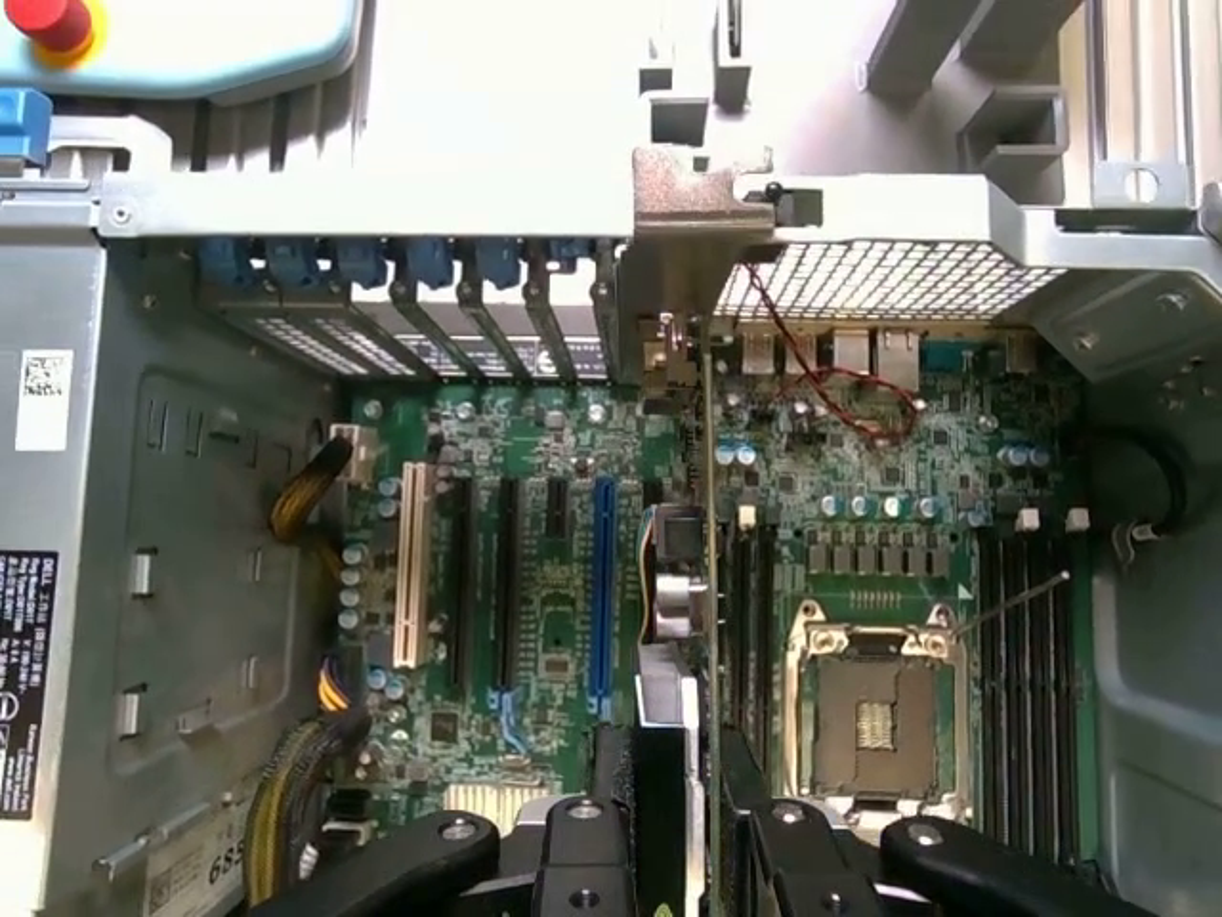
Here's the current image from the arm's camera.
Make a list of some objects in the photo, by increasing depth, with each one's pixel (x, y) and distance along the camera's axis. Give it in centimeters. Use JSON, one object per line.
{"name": "black yellow cable bundle", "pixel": [279, 824], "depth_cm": 23.9}
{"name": "black yellow cable bundle", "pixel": [331, 694], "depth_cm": 29.1}
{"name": "green motherboard", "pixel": [501, 715], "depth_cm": 32.0}

